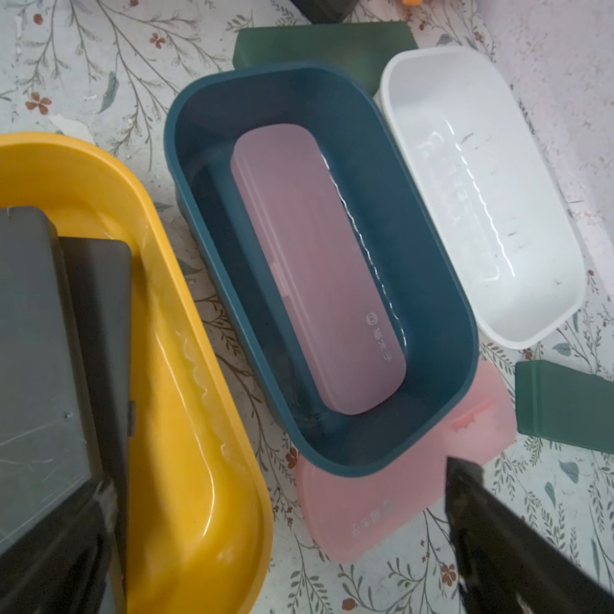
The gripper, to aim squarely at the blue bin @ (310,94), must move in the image up.
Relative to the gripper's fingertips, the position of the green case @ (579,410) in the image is higher.
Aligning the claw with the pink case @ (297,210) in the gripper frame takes 1.0 cm to the right and 2.8 cm up.
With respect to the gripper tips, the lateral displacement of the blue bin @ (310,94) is 2.0 cm to the right.
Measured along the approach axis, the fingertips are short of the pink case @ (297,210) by 20.4 cm.
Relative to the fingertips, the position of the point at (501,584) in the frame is lower.
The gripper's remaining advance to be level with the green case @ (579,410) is 20.2 cm.
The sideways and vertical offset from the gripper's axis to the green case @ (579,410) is 29.9 cm to the right and 15.9 cm down.
